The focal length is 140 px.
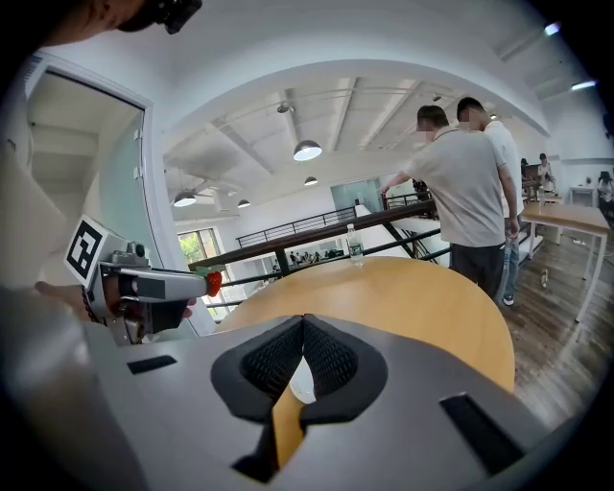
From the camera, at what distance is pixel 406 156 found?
5.07 metres

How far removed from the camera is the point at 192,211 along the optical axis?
3927 mm

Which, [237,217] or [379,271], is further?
[237,217]

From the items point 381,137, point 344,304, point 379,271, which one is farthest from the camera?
point 381,137

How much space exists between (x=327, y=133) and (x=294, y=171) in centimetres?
191.4

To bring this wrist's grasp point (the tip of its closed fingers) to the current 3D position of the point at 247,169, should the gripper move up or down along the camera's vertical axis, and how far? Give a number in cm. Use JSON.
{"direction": "up", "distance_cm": 267.5}

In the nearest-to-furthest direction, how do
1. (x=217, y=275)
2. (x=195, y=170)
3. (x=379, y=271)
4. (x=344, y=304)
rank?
1. (x=217, y=275)
2. (x=344, y=304)
3. (x=379, y=271)
4. (x=195, y=170)

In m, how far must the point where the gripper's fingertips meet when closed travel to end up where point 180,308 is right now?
0.16

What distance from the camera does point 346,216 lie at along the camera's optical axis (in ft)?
18.57

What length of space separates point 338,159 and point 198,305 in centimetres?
615.6

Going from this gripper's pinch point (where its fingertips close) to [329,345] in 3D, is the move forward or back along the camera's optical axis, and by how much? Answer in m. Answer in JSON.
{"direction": "back", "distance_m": 0.033}

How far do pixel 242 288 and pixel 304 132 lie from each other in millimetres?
5635

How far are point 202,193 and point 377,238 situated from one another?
15.843 ft

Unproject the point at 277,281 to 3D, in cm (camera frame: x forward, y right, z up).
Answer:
(84.7, -17.7, -22.8)

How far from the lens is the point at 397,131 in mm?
3954

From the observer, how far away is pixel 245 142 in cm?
324.2

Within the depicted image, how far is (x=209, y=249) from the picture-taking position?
17.457 feet

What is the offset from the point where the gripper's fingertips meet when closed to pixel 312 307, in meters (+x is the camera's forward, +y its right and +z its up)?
(0.417, 0.027, -0.190)

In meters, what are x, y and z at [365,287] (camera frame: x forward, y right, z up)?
(0.548, 0.234, -0.176)

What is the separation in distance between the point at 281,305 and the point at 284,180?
18.592 feet

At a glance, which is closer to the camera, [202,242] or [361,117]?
[361,117]

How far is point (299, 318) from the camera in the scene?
3.93 inches

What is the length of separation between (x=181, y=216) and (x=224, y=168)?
6.500 feet

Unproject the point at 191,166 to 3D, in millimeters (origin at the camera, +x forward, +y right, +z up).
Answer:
(3074, -3182, 2132)

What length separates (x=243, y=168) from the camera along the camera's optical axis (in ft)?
14.39

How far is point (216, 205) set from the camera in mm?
3496

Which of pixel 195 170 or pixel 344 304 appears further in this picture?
pixel 195 170
